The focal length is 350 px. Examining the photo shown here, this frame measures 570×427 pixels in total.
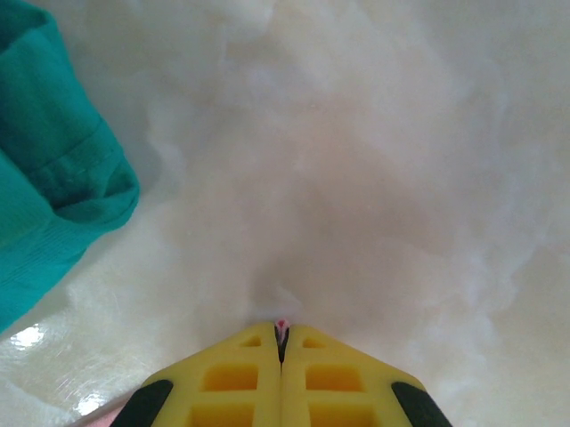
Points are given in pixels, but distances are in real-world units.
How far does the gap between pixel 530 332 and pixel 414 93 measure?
8.0 cm

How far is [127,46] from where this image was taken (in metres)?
0.085

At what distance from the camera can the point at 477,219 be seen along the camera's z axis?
3.90 inches

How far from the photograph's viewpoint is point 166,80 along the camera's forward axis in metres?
0.087

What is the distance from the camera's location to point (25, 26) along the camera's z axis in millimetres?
69

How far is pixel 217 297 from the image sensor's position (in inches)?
3.69

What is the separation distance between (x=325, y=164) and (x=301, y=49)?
0.098 ft

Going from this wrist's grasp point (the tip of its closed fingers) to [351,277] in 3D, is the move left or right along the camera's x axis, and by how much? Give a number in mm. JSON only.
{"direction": "right", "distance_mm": 19}

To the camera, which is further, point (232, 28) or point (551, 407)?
point (551, 407)

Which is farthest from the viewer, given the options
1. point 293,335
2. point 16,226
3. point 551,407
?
point 551,407

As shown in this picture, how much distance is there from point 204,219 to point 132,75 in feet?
0.130

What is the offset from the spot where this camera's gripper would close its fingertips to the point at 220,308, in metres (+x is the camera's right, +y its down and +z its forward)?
(-0.017, -0.010, 0.000)

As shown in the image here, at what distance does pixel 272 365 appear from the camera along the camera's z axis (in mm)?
70

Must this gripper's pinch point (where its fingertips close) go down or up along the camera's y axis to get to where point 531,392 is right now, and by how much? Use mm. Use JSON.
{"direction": "down", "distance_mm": 20}

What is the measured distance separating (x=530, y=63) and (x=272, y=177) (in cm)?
7.8

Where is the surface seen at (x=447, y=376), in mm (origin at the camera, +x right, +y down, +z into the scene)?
(50, 48, 104)

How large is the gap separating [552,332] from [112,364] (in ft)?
0.422

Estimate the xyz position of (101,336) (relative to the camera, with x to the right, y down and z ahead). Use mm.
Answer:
(-47, 32, 92)

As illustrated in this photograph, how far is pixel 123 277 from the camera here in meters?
0.091

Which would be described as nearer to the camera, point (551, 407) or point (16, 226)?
point (16, 226)

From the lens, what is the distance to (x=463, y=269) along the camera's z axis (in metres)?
0.100

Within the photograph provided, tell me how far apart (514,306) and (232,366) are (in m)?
0.086

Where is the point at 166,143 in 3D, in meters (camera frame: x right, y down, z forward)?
(-0.029, -0.018, 0.088)

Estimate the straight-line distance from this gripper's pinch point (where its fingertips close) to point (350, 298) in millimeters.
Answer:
23

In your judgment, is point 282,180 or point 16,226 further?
point 282,180

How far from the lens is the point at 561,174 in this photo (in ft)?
0.329

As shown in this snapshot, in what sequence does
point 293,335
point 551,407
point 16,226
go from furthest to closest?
point 551,407, point 293,335, point 16,226
